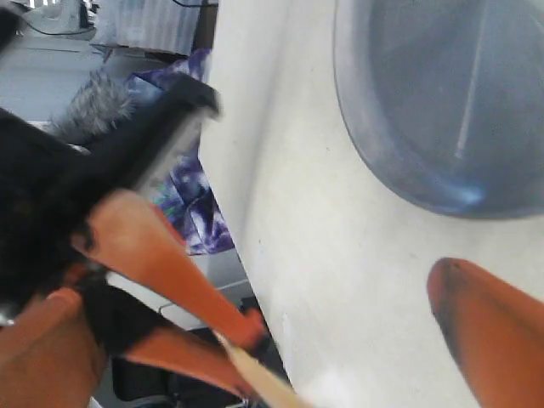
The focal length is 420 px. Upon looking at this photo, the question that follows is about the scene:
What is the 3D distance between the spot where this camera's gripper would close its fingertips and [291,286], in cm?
32.5

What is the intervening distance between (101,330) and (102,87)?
3.712 feet

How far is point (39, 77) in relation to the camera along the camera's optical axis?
225.2 cm

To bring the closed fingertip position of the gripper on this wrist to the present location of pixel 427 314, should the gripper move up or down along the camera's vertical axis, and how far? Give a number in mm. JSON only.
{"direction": "down", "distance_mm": 44}

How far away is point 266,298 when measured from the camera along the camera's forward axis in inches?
19.85

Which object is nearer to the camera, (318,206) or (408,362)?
(408,362)

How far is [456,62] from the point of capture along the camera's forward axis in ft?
0.767

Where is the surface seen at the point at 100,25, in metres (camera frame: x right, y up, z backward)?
(-0.738, 0.696, -1.841)

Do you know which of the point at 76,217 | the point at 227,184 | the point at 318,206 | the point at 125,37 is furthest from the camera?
the point at 125,37

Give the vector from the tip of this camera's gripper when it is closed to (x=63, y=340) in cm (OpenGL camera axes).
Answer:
(-4.8, -0.1, 2.5)

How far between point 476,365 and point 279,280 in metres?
0.373

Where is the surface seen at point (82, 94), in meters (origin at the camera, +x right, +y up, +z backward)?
(-0.497, 0.242, -1.121)

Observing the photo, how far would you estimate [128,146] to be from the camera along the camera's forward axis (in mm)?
172

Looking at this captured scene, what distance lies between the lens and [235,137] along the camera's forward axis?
2.063ft

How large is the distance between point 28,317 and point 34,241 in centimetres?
7.8

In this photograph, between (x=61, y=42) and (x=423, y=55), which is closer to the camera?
(x=423, y=55)

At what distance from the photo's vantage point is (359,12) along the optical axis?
313 millimetres

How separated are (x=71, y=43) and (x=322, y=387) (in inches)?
98.38

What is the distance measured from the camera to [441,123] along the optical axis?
0.794 ft

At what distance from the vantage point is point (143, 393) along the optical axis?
17.44 inches

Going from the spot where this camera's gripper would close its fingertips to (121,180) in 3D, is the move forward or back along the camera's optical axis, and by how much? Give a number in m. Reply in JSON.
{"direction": "forward", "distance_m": 0.049}

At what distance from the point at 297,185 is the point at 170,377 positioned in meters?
0.247

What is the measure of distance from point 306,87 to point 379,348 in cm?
24.3

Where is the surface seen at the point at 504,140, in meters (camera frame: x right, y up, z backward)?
(0.113, 0.022, -0.204)

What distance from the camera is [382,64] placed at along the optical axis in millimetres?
292

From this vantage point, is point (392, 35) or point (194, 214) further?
point (194, 214)

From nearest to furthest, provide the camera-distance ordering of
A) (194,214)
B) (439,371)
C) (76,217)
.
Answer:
1. (76,217)
2. (439,371)
3. (194,214)
